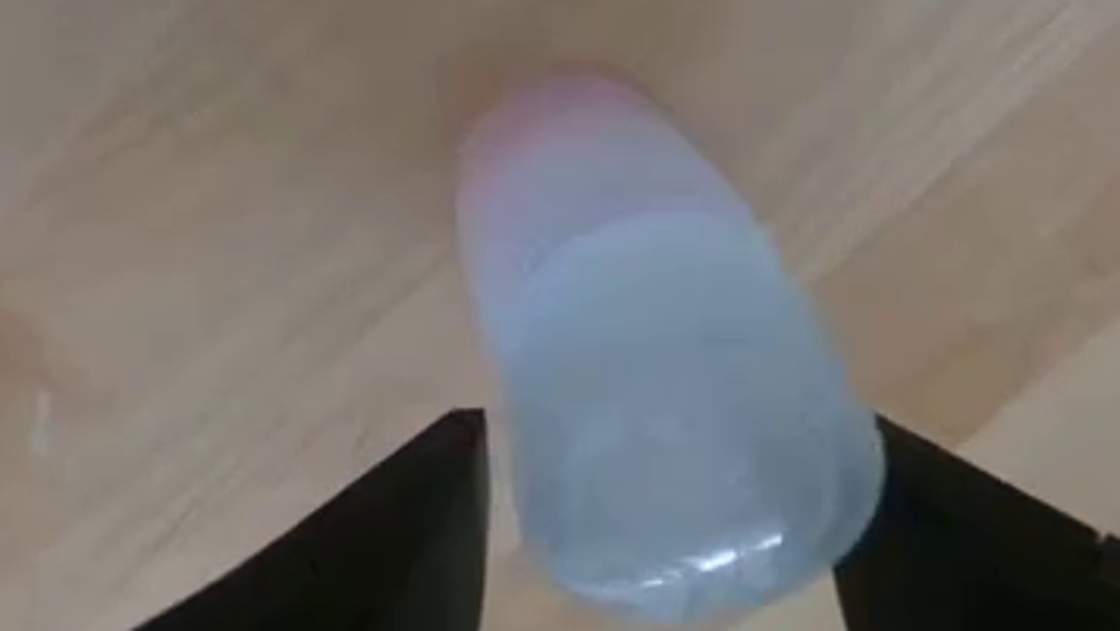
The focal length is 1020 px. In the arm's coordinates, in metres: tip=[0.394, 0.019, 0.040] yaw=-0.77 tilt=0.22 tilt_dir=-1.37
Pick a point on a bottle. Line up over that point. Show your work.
Bottle: at (698, 444)
Going straight down, the gripper lands at: (566, 253)
Offset right in the picture ≈ -0.004 m
Offset up in the picture ≈ 0.020 m (measured parallel to the ground, though from here the point appears below the landing spot)
Picture right, in the arm's axes = (cos(yaw), sin(yaw)) = (cos(-0.77), sin(-0.77)) = (0.718, -0.696)
Picture up, in the arm's axes = (-sin(yaw), cos(yaw)) = (0.696, 0.718)
Move = offset right * picture right + offset up * picture up = -0.004 * (0.718, -0.696) + 0.020 * (0.696, 0.718) = (0.011, 0.017) m
New position = tip + move = (0.394, 0.019) + (0.011, 0.017) = (0.405, 0.036) m
Distance to move = sqrt(0.011^2 + 0.017^2) = 0.02025 m
Lined up already (within 0.02 m)? 0.02025 >= 0.02, so no
